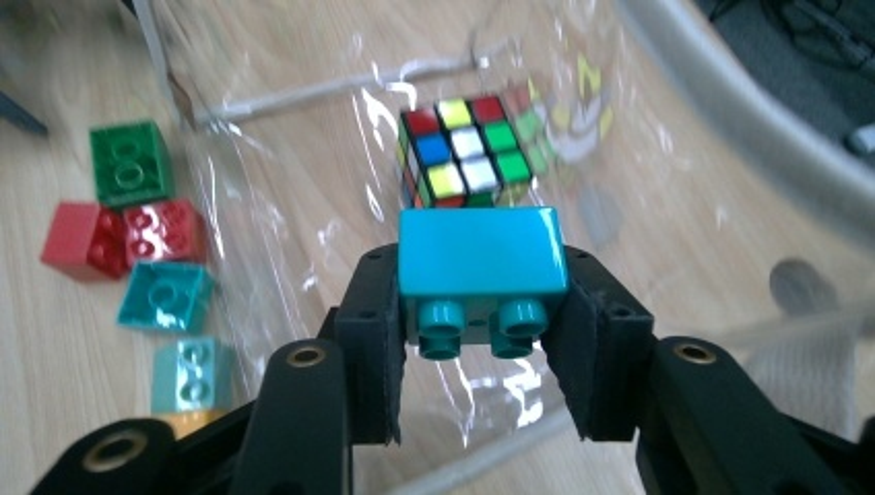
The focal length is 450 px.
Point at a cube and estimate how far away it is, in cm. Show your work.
Position in the image: (83, 248)
Endpoints: (84, 203), (84, 279)
Apparent size = 279 - 203 = 76 px
Actual size ≈ 3.7 cm
Depth = focal length × actual size / apparent size = 450 × 3.7 / 76 = 21.9 cm
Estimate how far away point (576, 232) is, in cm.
28.8
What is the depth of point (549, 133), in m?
0.313
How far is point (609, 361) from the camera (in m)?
0.072
